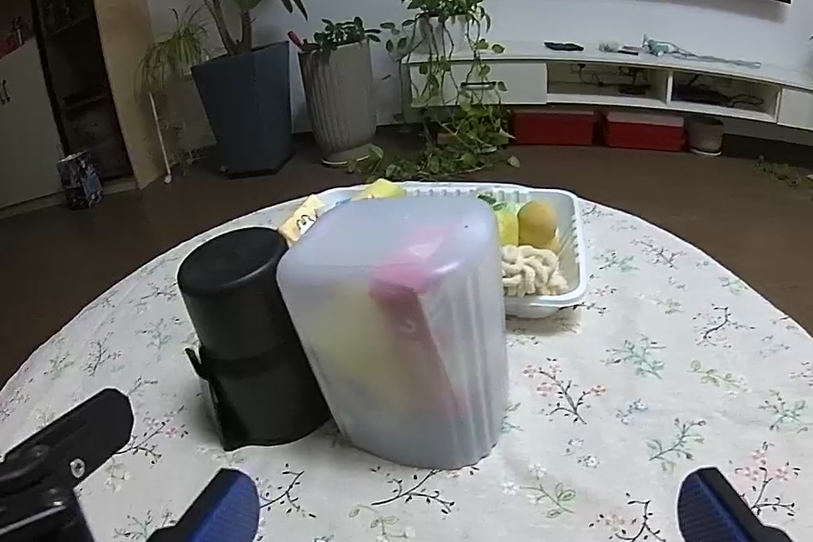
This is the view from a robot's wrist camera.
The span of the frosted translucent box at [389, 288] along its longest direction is 14.7 cm.
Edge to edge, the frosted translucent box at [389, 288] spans 10.4 cm.
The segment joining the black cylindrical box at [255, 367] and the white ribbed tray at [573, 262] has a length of 25.5 cm.
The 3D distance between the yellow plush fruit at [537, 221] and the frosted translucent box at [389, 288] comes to 22.7 cm.
